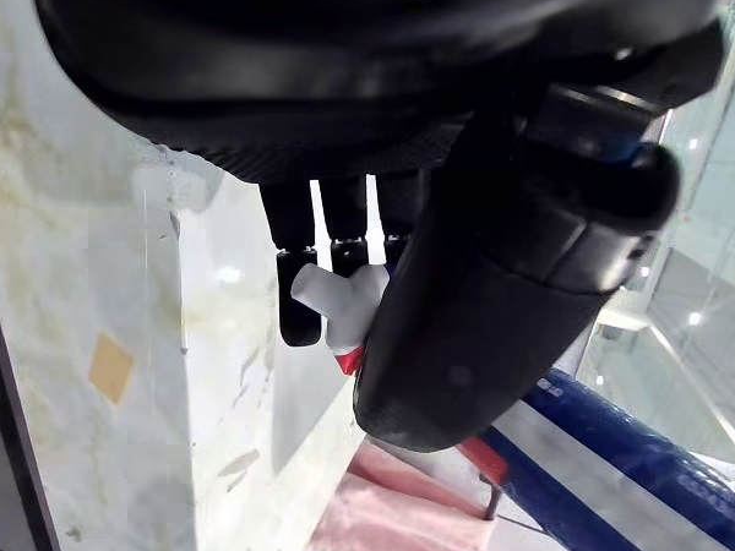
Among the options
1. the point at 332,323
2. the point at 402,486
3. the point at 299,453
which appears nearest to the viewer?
the point at 332,323

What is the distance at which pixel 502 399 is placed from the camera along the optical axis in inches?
2.70

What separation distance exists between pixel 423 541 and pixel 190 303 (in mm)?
762

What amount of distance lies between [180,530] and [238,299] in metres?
0.167

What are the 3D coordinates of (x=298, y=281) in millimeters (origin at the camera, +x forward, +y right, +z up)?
(121, -22, -2)

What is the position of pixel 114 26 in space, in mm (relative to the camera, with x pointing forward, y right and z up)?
(46, -30, 30)

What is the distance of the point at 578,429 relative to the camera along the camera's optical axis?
81 mm

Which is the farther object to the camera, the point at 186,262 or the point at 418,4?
the point at 186,262

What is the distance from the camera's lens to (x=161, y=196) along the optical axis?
175 millimetres

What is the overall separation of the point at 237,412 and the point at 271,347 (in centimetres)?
5.3

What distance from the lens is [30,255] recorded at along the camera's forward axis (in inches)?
8.33

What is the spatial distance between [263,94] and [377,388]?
0.058 metres

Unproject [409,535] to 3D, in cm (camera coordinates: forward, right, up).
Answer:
(73.4, 8.6, -52.6)

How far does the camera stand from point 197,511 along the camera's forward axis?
0.873ft

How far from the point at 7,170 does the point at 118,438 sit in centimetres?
16.0

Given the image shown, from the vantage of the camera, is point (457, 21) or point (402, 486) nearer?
point (457, 21)

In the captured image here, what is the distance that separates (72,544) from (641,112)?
0.442m

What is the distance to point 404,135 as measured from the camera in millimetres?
62

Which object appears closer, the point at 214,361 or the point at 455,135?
the point at 455,135

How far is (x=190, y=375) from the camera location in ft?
0.733

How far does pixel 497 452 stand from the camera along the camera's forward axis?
0.292ft

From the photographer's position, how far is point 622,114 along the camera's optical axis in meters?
0.047

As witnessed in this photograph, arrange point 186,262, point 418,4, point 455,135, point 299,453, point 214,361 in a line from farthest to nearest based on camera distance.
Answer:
point 299,453
point 214,361
point 186,262
point 455,135
point 418,4
